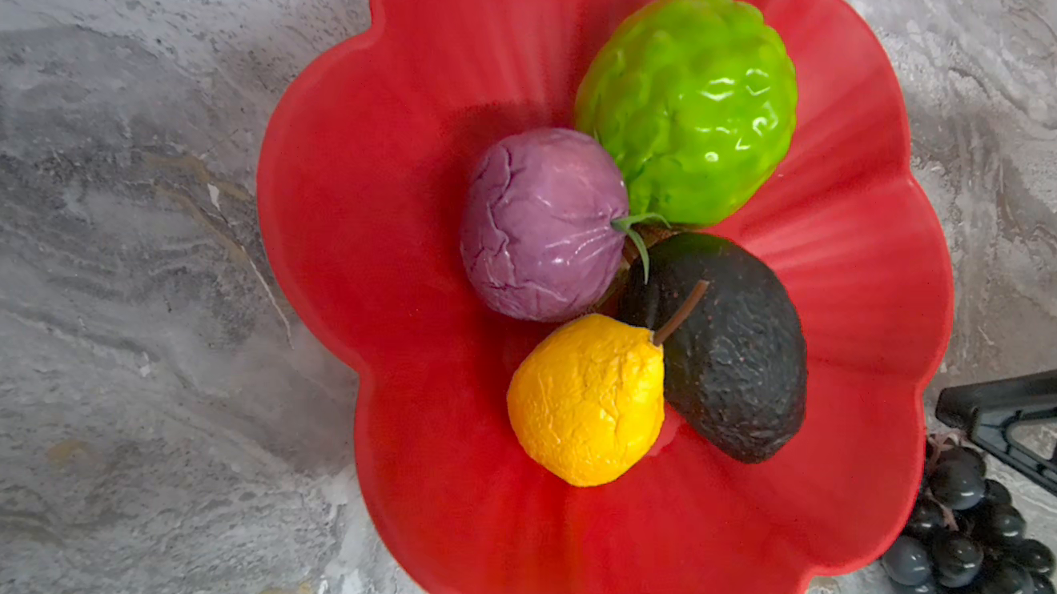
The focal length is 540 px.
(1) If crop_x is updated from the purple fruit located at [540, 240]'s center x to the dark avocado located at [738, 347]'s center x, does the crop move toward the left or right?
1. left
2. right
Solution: 2
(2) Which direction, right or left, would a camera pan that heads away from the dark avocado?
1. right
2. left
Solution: 2
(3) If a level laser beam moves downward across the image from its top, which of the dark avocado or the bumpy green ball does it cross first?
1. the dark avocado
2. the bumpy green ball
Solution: 2
